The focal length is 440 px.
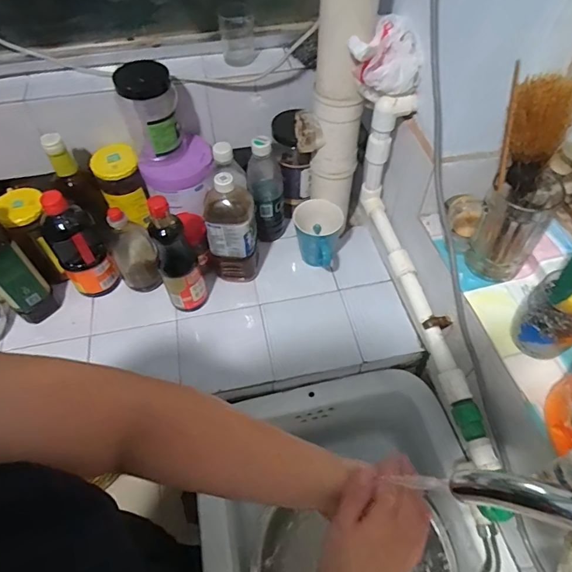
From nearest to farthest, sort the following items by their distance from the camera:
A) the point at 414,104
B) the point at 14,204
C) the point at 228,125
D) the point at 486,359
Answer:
the point at 486,359, the point at 414,104, the point at 14,204, the point at 228,125

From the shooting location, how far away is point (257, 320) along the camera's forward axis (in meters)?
0.791

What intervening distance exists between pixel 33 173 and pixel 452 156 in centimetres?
71.2

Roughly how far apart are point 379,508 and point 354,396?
34.5 cm

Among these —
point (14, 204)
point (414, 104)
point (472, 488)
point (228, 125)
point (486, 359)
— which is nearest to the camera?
point (472, 488)

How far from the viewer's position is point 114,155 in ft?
2.492

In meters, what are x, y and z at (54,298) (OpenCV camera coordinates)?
(-0.409, 0.022, 0.770)

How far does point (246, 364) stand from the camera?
766mm

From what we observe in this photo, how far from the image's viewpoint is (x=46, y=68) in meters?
0.725

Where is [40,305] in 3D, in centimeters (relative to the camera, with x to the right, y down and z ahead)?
(-42.4, 3.4, 75.4)

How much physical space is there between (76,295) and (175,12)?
0.536m

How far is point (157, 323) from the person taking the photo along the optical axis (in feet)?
2.554

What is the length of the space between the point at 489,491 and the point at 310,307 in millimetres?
530

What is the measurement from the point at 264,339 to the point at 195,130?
40.7 centimetres

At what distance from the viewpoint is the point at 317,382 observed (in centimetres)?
73.8

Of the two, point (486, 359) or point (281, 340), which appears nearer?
point (486, 359)

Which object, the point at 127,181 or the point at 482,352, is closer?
the point at 482,352

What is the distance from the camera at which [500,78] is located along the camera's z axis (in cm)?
51.8

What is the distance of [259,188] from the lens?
2.546ft

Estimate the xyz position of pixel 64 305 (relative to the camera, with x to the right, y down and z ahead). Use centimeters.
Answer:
(-40.6, 3.6, 80.0)

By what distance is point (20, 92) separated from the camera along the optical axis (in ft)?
2.375

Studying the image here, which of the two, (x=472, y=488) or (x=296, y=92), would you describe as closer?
(x=472, y=488)

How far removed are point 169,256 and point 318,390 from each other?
12.94 inches
